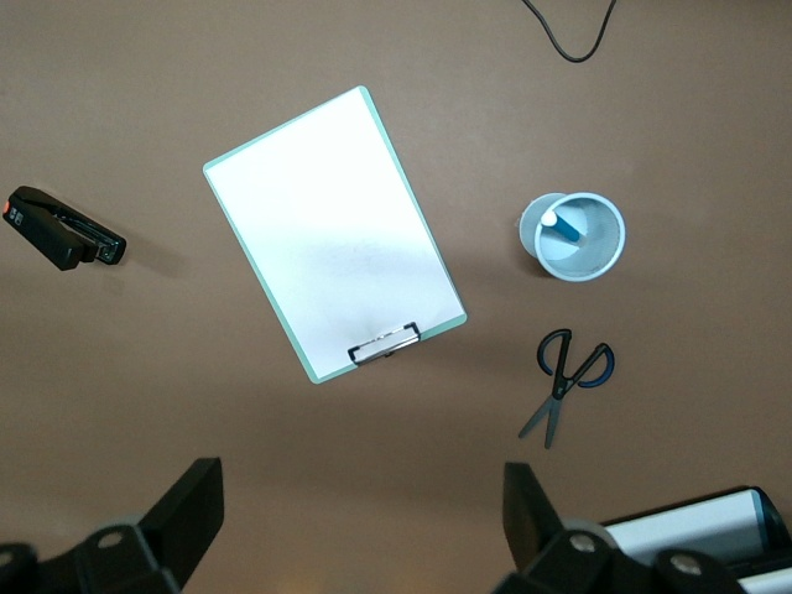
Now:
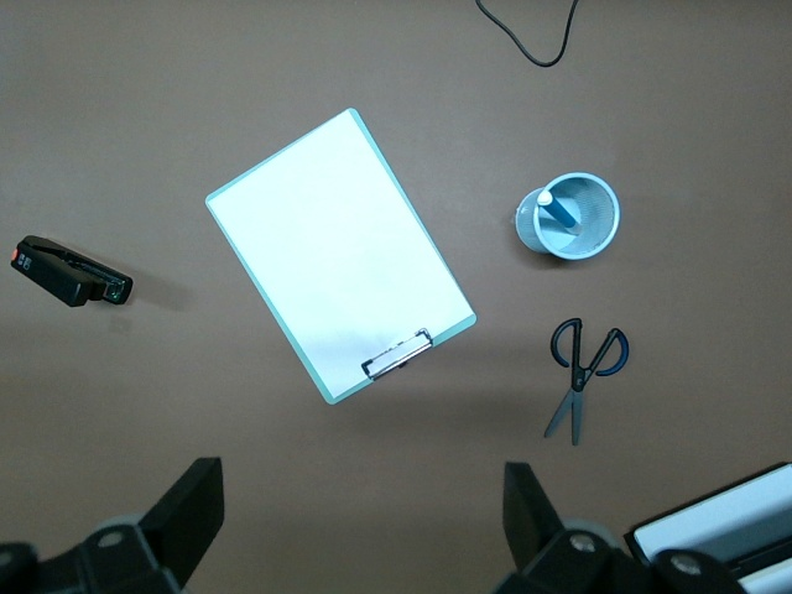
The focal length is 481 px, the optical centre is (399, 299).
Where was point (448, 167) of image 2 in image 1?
[457, 161]
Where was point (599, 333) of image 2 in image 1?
[587, 346]
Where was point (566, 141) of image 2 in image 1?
[584, 146]
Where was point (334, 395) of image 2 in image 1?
[319, 376]
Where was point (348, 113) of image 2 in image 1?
[358, 91]
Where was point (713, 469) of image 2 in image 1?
[676, 485]
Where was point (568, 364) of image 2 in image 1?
[552, 372]
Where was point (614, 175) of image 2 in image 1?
[629, 187]
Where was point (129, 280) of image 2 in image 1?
[122, 241]
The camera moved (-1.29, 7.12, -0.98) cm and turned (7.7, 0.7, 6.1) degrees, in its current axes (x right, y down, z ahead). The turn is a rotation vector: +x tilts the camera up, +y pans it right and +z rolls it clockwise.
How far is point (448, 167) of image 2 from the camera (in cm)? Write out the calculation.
In image 1: (457, 161)
Lens distortion: small
Without the rotation = (457, 161) rotated by (-7.7, -0.7, -6.1) degrees = (438, 224)
Parallax in y = 224 - 167 = 57 px
Pixels from centre = 224 - 299 = -75 px
Depth = (focal length * move down - pixels from centre * move ahead) / parallax = (481 * 7.12 - (-75) * (-0.98)) / 57 = (3424.72 - 73.5) / 57 = 3351.22 / 57 = 58.8 cm
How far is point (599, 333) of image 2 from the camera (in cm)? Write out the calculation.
In image 1: (587, 346)
Lens distortion: small
Without the rotation = (587, 346) rotated by (-7.7, -0.7, -6.1) degrees = (591, 392)
Parallax in y = 392 - 333 = 59 px
Pixels from centre = 392 - 299 = 93 px
Depth = (focal length * move down - pixels from centre * move ahead) / parallax = (481 * 7.12 - 93 * (-0.98)) / 59 = (3424.72 - (-91.14)) / 59 = 3515.86 / 59 = 59.6 cm
